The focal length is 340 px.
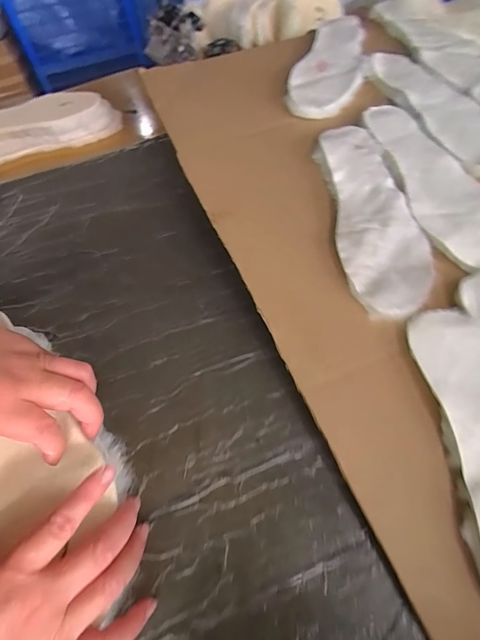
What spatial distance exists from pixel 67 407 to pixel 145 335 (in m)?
0.134

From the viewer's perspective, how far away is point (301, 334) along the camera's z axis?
33.2 cm

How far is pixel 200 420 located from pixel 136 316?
0.148 metres

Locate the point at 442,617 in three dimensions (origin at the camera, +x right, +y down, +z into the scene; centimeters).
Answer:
(13.4, 19.7, 22.4)

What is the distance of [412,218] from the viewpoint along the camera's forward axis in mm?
378

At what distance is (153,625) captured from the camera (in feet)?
0.773

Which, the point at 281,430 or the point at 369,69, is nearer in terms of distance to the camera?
the point at 281,430

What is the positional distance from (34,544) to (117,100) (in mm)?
823

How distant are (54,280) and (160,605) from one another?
0.366 m

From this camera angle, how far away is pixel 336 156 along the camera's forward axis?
42.4 cm

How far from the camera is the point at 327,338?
12.94 inches

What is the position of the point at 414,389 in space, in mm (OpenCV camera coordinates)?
(154, 62, 299)

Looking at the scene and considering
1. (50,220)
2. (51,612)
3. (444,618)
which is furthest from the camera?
(50,220)

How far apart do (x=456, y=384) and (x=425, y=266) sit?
0.405 ft

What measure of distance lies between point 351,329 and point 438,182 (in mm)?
221

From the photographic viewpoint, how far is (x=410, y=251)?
353 mm

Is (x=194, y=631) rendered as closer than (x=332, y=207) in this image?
Yes

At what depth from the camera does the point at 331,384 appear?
30.7 centimetres

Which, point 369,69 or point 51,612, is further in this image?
point 369,69

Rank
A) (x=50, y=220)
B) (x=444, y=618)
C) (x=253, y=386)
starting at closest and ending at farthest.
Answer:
(x=444, y=618)
(x=253, y=386)
(x=50, y=220)

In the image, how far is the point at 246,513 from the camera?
0.889 feet

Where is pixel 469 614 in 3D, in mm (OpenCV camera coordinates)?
(150, 193, 222)

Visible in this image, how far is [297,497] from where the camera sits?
0.906 feet
